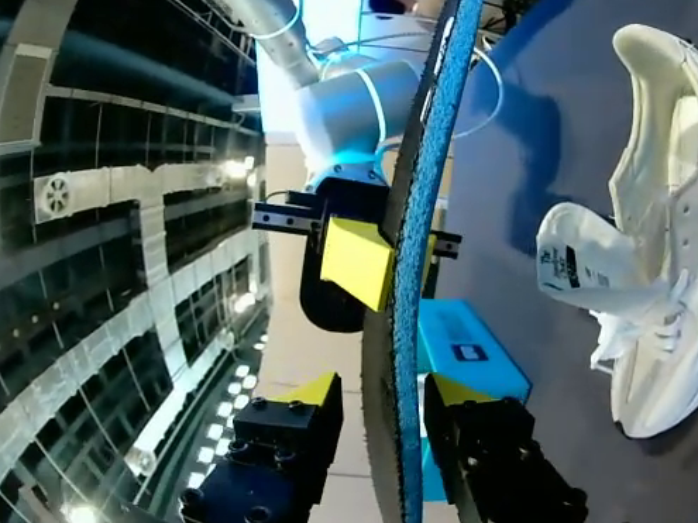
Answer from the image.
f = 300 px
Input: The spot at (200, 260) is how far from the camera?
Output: around 555.2 cm
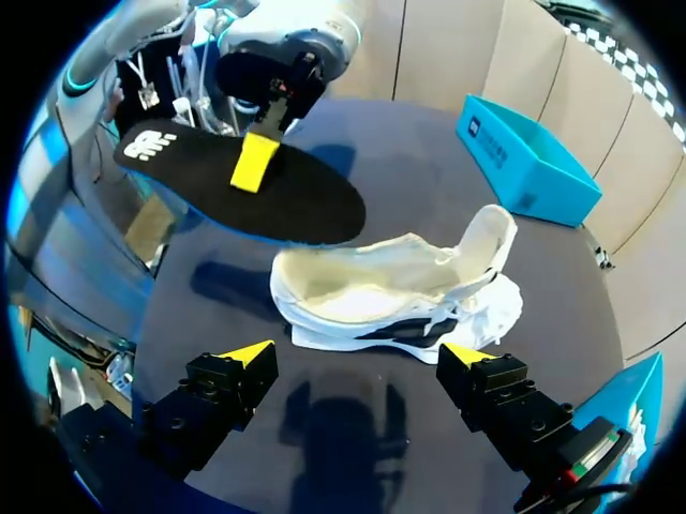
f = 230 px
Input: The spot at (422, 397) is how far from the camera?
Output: around 21.3 cm
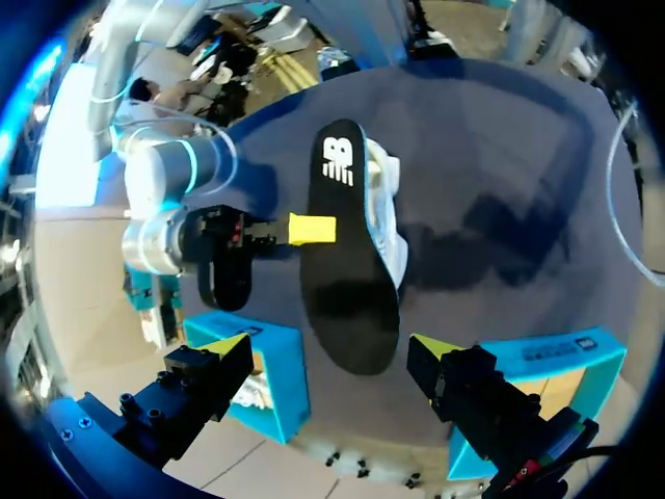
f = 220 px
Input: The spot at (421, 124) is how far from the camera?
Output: around 36.5 cm
